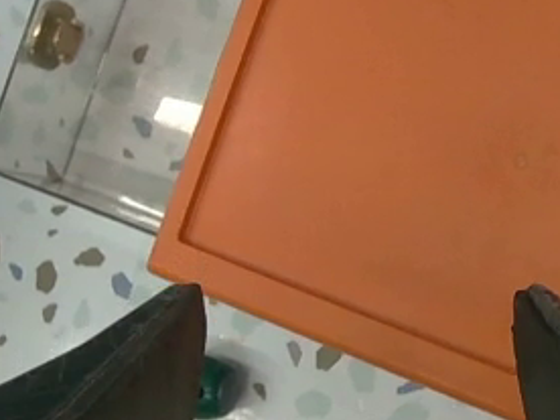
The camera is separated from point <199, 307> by 14.6 centimeters.
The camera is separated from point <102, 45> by 48.2 centimeters.
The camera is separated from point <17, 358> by 48.6 centimeters.
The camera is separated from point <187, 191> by 29.3 centimeters.
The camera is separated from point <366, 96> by 27.7 centimeters.
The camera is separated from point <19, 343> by 48.6 centimeters.
